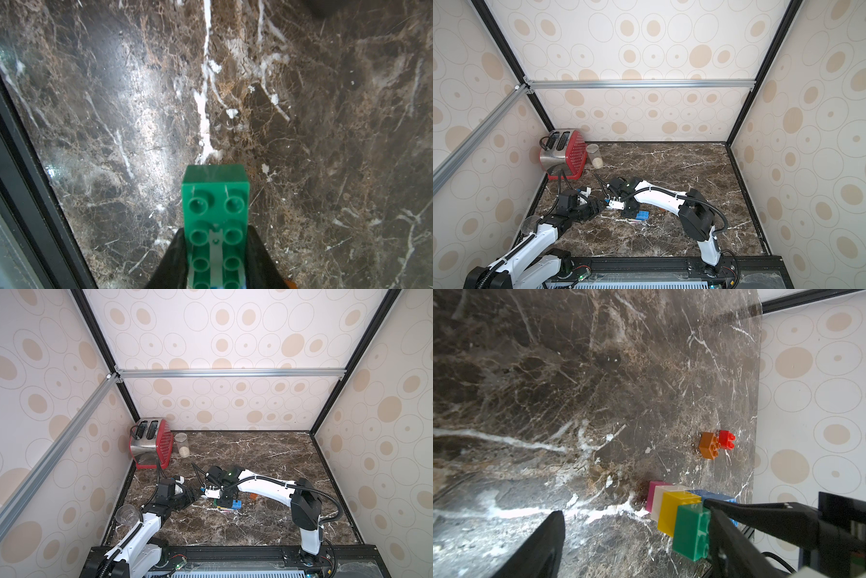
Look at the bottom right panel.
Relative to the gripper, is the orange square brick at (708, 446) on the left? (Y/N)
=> N.
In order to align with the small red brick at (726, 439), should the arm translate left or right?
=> right
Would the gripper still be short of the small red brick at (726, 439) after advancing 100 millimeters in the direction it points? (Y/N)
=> Y.
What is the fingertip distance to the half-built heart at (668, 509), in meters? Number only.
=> 0.10
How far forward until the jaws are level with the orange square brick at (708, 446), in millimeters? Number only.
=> 207
